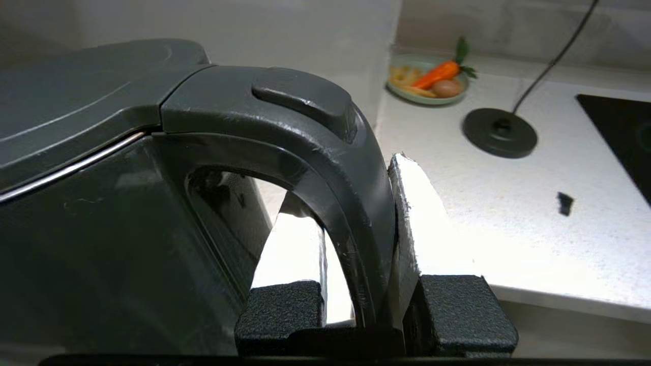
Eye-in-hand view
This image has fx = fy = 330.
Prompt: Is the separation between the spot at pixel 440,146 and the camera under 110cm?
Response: Yes.

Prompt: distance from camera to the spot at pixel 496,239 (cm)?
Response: 48.5cm.

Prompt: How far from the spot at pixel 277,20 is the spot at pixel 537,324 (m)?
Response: 0.614m.

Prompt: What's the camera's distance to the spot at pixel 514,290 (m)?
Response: 0.440m.

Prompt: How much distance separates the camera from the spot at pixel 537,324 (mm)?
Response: 542mm.

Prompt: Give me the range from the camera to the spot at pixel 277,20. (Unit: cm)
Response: 41.0cm.

